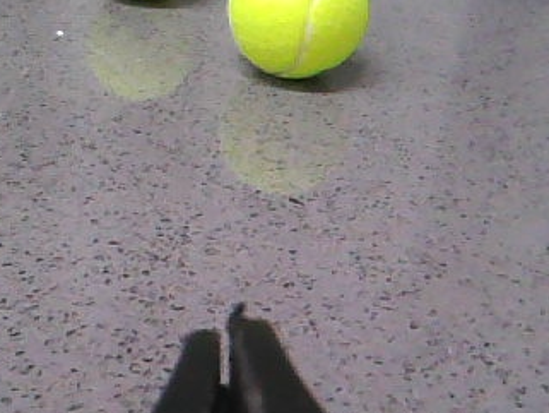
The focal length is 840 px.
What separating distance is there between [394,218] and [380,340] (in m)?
0.071

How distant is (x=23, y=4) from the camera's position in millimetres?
471

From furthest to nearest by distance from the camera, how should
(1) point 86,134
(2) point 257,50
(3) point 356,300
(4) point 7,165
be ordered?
(2) point 257,50 → (1) point 86,134 → (4) point 7,165 → (3) point 356,300

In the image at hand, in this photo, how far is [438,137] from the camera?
378 mm

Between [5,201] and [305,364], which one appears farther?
[5,201]

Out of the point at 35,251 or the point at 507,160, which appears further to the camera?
the point at 507,160

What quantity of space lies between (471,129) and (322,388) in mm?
194

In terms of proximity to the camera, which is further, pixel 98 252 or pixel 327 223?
pixel 327 223

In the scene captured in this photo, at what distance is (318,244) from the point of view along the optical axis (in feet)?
0.959

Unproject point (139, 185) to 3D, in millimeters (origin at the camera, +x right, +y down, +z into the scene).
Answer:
(-50, -8, 310)

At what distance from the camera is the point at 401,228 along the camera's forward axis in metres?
0.308

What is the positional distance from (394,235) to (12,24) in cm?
25.4

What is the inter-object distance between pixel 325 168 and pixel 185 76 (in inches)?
4.10

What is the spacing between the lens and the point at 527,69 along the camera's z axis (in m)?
0.468

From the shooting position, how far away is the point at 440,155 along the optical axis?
36.3cm

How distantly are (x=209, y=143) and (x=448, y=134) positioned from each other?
0.111 metres

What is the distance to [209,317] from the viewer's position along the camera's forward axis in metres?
0.250

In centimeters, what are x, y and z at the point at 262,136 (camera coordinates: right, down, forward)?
(-0.5, -3.0, 35.9)

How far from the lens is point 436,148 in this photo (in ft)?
1.211

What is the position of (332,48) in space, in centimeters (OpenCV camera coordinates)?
(2.7, -7.4, 39.3)

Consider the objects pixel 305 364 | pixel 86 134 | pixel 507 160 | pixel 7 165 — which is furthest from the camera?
pixel 507 160

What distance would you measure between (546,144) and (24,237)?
234 millimetres

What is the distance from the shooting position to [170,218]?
29.4cm
